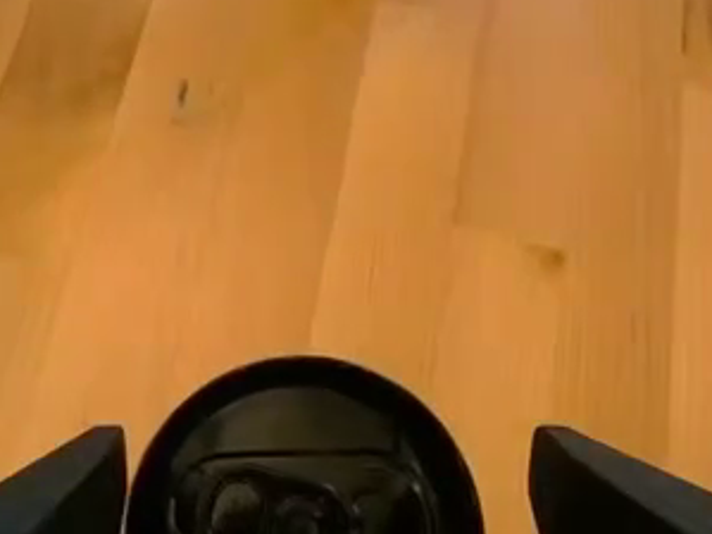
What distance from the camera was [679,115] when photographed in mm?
363

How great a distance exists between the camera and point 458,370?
0.967 ft

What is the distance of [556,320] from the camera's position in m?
0.312

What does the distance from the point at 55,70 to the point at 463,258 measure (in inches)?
7.05

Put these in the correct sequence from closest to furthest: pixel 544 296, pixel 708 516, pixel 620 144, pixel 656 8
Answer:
1. pixel 708 516
2. pixel 544 296
3. pixel 620 144
4. pixel 656 8

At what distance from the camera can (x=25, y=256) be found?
27.2 centimetres

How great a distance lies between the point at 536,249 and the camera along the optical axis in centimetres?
32.2

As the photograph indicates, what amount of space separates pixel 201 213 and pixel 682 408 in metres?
0.199

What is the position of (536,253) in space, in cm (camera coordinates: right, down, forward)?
(7.1, -0.5, 32.1)

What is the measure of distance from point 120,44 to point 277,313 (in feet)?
0.430

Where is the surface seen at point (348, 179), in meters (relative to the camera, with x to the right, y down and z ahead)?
(-0.004, -0.034, 0.314)

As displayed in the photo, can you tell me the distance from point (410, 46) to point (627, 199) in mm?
111

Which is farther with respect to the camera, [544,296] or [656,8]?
[656,8]

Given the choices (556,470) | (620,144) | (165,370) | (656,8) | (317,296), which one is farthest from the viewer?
(656,8)

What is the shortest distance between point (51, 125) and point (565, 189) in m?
0.210

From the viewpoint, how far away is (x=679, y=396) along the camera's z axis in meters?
0.312

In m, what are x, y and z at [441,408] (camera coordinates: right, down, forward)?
(0.031, 0.053, 0.288)

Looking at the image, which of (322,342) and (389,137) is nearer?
(322,342)

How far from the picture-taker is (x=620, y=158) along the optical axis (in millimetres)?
347

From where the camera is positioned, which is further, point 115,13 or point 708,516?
point 115,13

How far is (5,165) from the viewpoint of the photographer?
11.15 inches

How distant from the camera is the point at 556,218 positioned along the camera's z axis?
33.0 centimetres

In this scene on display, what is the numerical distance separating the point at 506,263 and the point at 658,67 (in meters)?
0.127
